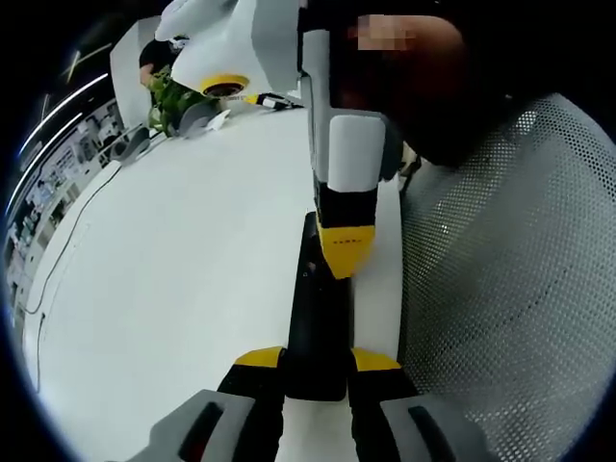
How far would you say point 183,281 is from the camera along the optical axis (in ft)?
0.50

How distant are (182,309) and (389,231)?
0.651 ft

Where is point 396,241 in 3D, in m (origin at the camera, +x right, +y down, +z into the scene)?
(0.070, -0.005, 0.175)

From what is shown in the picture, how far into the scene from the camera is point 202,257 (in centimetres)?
16.9

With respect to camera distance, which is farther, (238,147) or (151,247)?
(238,147)

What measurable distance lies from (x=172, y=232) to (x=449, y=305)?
0.27 meters

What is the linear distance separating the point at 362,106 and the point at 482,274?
0.11 m

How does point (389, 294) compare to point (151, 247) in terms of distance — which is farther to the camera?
point (151, 247)

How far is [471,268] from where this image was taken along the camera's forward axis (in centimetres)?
10.0

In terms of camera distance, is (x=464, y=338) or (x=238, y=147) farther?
(x=238, y=147)

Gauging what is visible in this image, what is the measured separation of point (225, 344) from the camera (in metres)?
0.12

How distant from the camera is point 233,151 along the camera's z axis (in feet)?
1.00

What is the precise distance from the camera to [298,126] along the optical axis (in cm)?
36.2

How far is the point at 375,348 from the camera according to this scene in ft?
0.40

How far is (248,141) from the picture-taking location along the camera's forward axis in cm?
32.4

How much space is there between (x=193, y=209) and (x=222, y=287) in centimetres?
12.5

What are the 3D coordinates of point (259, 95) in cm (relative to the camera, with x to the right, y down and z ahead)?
(-15.5, -39.7, 41.0)

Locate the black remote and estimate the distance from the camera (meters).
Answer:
(318,318), 0.124 meters
